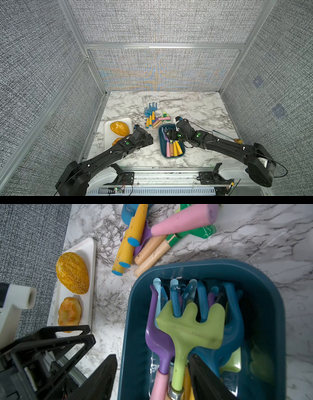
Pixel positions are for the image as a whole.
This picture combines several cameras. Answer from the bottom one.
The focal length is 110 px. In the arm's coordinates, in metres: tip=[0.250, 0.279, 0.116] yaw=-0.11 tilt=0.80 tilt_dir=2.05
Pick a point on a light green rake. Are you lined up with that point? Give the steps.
Light green rake: pixel (191, 329)
Spot straight below the gripper: (171, 349)
Offset right in the picture: about 0.027 m
Offset up in the picture: about 0.025 m
Picture right, in the arm's axes = (cos(yaw), sin(yaw)) = (cos(-0.11), sin(-0.11)) = (0.994, -0.110)
Picture up, in the arm's axes = (-sin(yaw), cos(yaw)) = (0.110, 0.994)
Move = offset right * picture right + offset up * picture up = 0.027 * (0.994, -0.110) + 0.025 * (0.110, 0.994) = (0.030, 0.022) m
Goal = tip + move = (0.250, 0.279) + (0.030, 0.022) = (0.280, 0.301) m
Length of the move = sqrt(0.030^2 + 0.022^2) = 0.037 m
Lined up (within 0.02 m)? 0.037 >= 0.02, so no
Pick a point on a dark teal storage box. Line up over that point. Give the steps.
Dark teal storage box: pixel (135, 322)
Spot straight below the gripper: (171, 349)
Offset right in the picture: about -0.066 m
Offset up in the picture: about 0.030 m
Picture right, in the arm's axes = (cos(yaw), sin(yaw)) = (cos(-0.11), sin(-0.11)) = (0.994, -0.110)
Picture up, in the arm's axes = (-sin(yaw), cos(yaw)) = (0.110, 0.994)
Move = offset right * picture right + offset up * picture up = -0.066 * (0.994, -0.110) + 0.030 * (0.110, 0.994) = (-0.062, 0.037) m
Goal = tip + move = (0.250, 0.279) + (-0.062, 0.037) = (0.188, 0.316) m
Length of the move = sqrt((-0.062)^2 + 0.037^2) = 0.072 m
Lined up before the move (within 0.02 m)? 0.072 >= 0.02, so no
